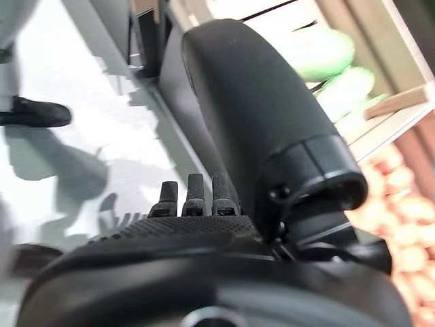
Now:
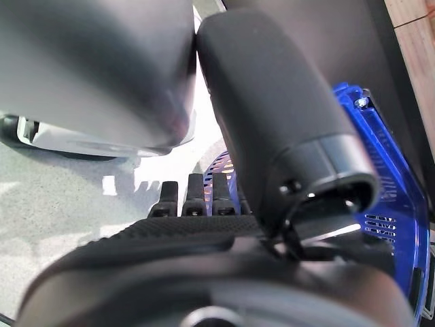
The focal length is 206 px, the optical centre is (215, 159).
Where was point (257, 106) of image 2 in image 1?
moved
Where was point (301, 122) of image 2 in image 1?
moved
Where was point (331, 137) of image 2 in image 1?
moved
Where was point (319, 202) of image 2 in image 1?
on the gripper
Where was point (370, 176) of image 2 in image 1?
on the gripper
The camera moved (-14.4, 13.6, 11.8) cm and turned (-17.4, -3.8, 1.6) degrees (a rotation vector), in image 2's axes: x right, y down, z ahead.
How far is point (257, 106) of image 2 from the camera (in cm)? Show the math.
Same point in image 1: it moved, so can't triangulate
Estimated depth ≈ 6.2 cm
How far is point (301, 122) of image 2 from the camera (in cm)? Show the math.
Same point in image 1: it moved, so can't triangulate
Estimated depth ≈ 5.6 cm
